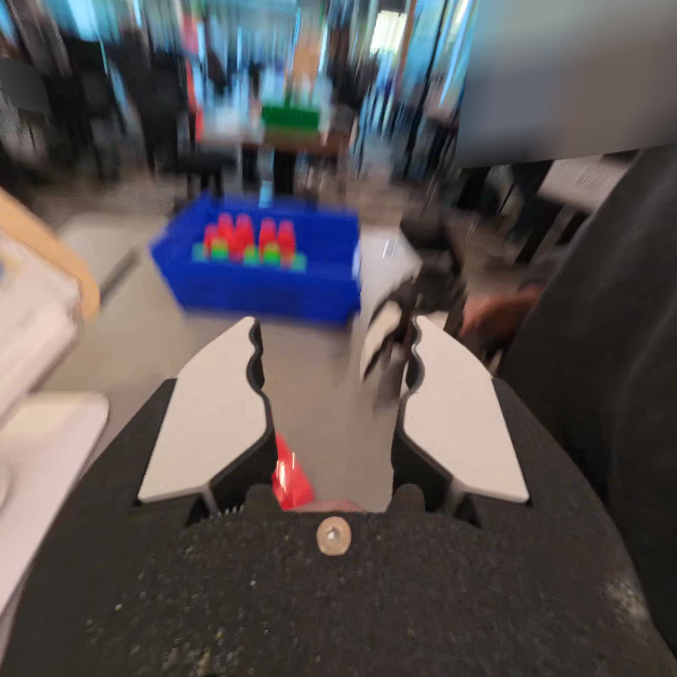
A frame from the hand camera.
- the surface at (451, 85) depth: 321 cm
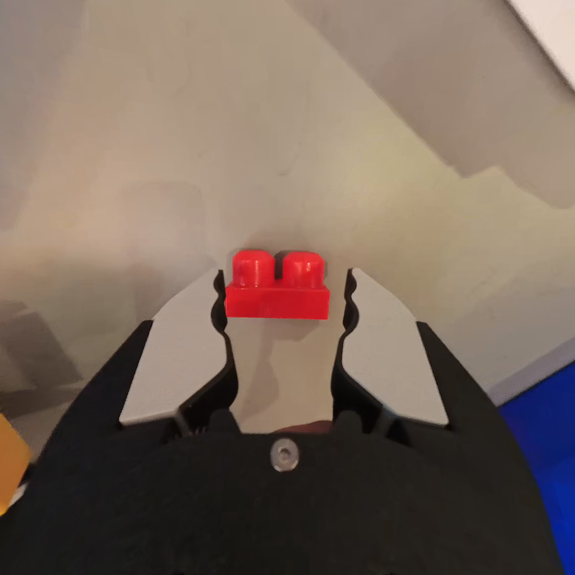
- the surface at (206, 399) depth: 7 cm
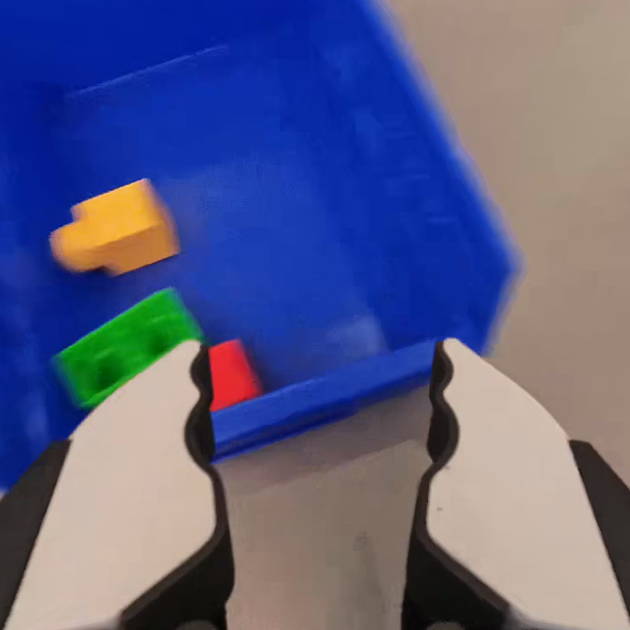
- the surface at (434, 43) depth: 35 cm
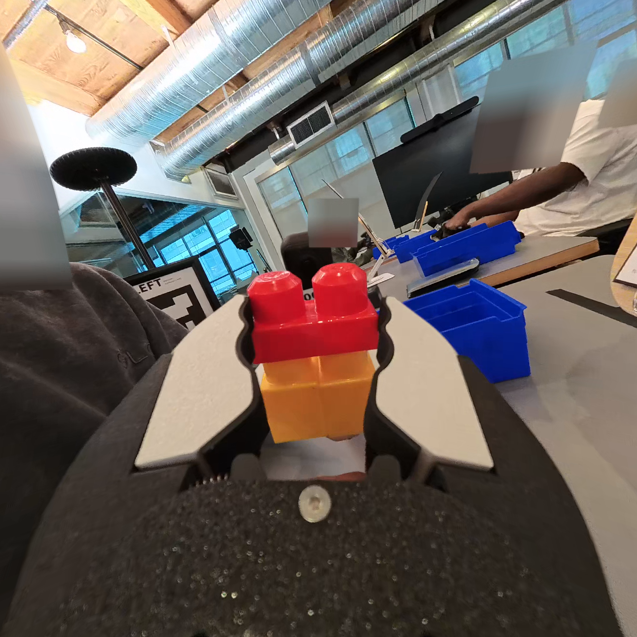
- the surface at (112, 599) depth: 4 cm
